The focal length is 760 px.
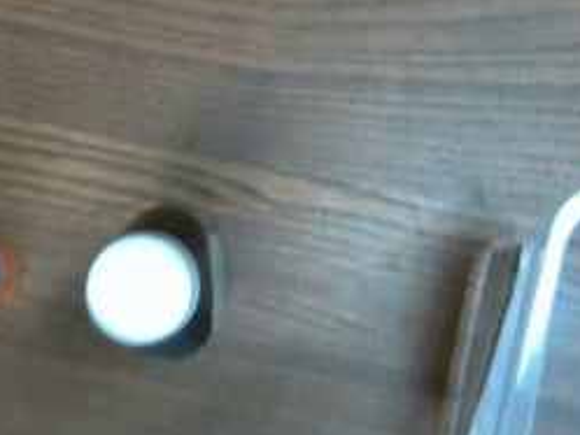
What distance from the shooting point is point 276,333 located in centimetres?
31.3

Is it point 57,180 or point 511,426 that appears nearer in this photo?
point 511,426

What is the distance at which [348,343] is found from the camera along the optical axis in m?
0.313

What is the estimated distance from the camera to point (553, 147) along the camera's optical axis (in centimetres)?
32.0

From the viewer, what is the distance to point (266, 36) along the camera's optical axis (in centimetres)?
32.1

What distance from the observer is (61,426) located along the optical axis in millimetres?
309

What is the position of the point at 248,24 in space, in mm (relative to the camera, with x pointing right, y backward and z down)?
(-18, -321, -81)

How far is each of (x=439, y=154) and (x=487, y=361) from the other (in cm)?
8.9

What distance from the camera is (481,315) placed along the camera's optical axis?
0.315 meters

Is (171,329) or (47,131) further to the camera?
(47,131)

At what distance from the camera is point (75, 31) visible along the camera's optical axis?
32.0 cm

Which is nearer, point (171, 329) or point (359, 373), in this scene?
point (171, 329)

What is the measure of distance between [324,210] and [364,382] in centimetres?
7.3

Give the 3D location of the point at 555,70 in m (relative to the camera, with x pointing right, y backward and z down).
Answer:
(0.112, -0.322, -0.061)

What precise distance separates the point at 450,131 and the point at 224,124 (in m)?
0.094

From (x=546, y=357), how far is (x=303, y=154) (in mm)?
131

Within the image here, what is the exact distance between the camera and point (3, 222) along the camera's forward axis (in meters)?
0.314

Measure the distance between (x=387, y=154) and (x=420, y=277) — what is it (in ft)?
0.174

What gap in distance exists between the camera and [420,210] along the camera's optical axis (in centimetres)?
31.7

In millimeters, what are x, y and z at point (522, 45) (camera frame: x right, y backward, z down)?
(98, -322, -72)

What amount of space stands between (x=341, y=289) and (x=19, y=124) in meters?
0.151
